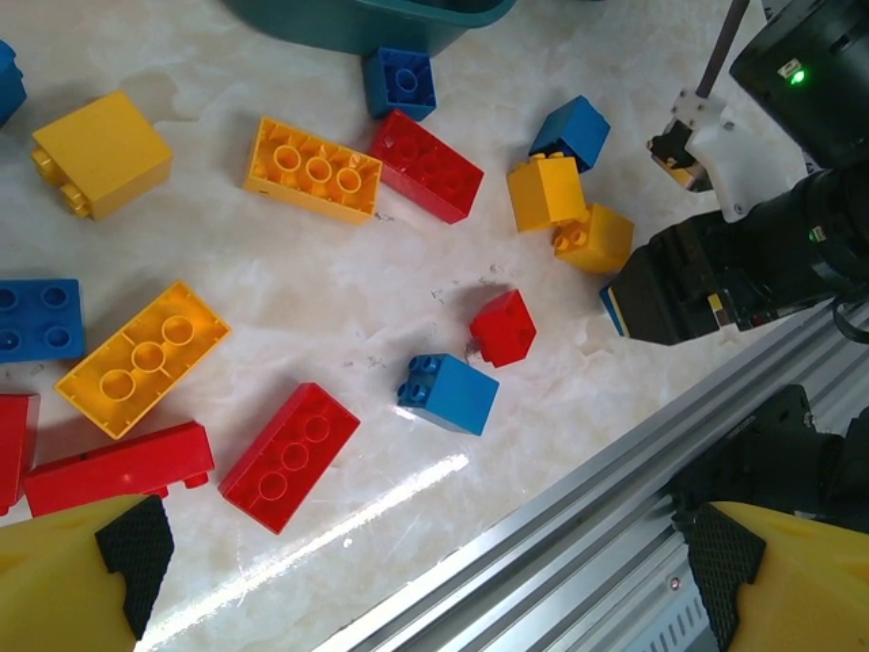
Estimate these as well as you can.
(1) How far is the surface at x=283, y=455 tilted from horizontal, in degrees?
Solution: 2 deg
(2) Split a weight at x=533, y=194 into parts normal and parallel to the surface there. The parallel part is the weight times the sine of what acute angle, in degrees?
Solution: 90 deg
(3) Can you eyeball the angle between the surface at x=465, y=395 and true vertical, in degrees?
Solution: 90 deg
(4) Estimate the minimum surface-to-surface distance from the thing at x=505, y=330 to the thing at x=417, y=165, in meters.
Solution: 0.049 metres
